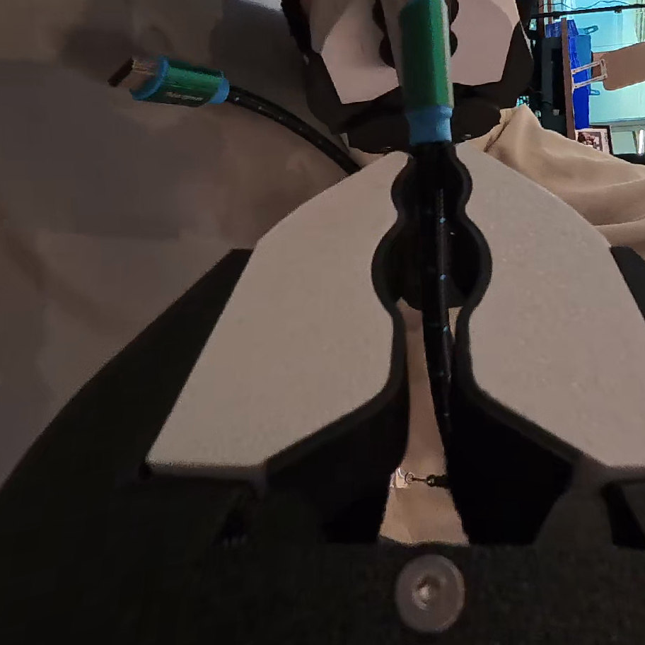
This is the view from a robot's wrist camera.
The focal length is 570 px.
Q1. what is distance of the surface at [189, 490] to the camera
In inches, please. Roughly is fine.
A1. It's 3 in away.

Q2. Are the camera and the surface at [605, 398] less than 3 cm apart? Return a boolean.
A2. False

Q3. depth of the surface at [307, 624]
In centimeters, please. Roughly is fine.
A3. About 5 cm.

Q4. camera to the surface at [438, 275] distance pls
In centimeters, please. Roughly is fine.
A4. About 13 cm.

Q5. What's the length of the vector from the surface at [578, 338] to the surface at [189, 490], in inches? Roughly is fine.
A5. Looks like 2 in.

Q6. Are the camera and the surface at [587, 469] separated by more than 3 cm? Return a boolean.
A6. True

